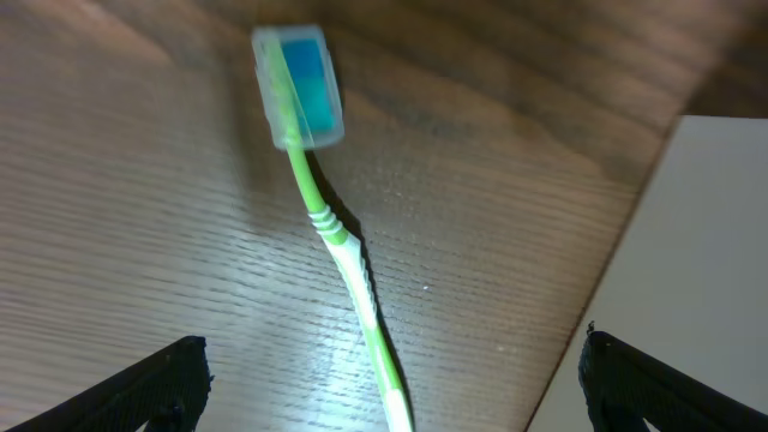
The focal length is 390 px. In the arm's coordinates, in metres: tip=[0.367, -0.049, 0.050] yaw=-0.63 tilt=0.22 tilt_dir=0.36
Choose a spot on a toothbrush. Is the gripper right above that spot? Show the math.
Toothbrush: pixel (342, 244)
Spot straight below the gripper: (365, 260)
Error right in the image ≈ -0.009 m
Error up in the image ≈ 0.007 m
Image right, in the arm's axes = (cos(yaw), sin(yaw)) = (cos(-0.63), sin(-0.63)) = (0.808, -0.589)
Image up, in the arm's axes = (-sin(yaw), cos(yaw)) = (0.589, 0.808)
Move = error right · image right + error up · image up = -0.009 · (0.808, -0.589) + 0.007 · (0.589, 0.808) = (-0.003, 0.011) m
New position = tip + move = (0.367, -0.049) + (-0.003, 0.011) = (0.364, -0.038) m
Length of the move = √((-0.003)² + 0.011²) = 0.011 m
Lined up (within 0.02 m)? 0.011 < 0.02, so yes
